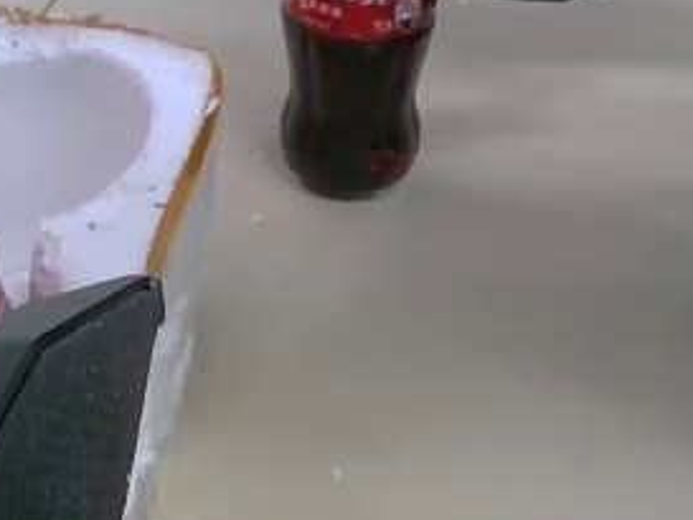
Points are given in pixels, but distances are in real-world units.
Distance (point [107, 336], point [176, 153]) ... 0.189 m
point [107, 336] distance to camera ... 0.090 m
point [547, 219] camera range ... 0.405 m
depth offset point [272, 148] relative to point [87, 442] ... 0.345 m
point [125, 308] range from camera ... 0.096 m
